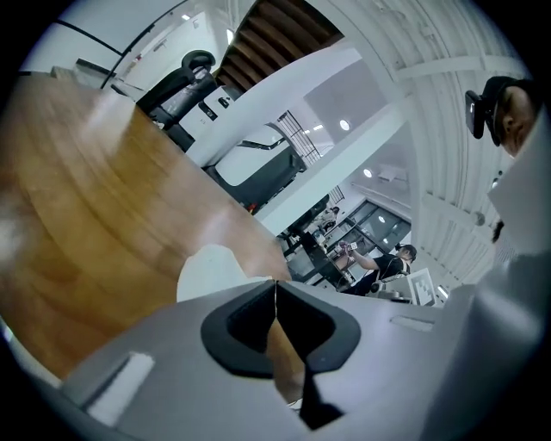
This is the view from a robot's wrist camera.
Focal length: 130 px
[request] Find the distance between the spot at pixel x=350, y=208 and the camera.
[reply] Roughly 277.5 in from the viewpoint.
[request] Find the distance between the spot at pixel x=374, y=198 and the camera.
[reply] Roughly 248.6 in from the viewpoint.
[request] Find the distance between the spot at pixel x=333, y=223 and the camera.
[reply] Roughly 129.6 in from the viewpoint.
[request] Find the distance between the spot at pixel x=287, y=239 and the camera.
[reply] Roughly 95.2 in from the viewpoint.
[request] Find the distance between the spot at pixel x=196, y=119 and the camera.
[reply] Roughly 49.2 in from the viewpoint.
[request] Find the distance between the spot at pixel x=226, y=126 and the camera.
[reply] Roughly 37.0 in from the viewpoint.
